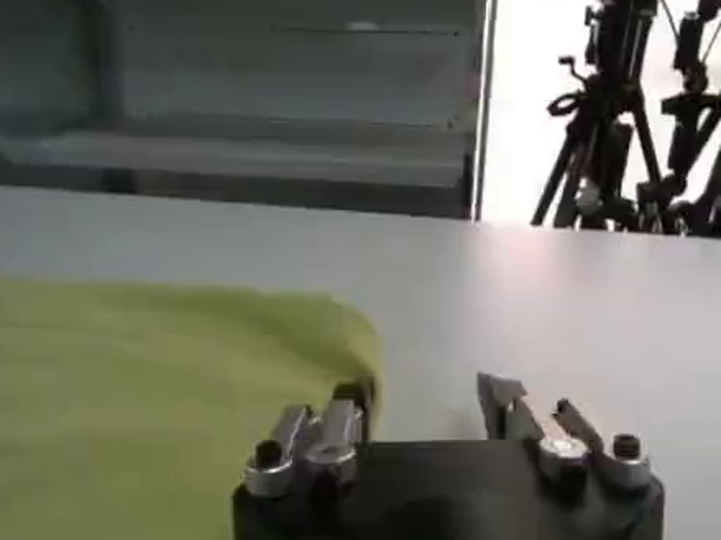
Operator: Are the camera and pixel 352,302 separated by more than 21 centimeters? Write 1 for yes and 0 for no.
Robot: 1
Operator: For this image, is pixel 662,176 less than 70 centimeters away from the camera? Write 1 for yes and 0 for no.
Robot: 0
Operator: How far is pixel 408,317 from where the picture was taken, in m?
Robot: 0.311 meters
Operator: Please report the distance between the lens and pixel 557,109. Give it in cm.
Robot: 111.2 centimeters
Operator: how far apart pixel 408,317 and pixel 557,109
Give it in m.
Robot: 0.962 meters
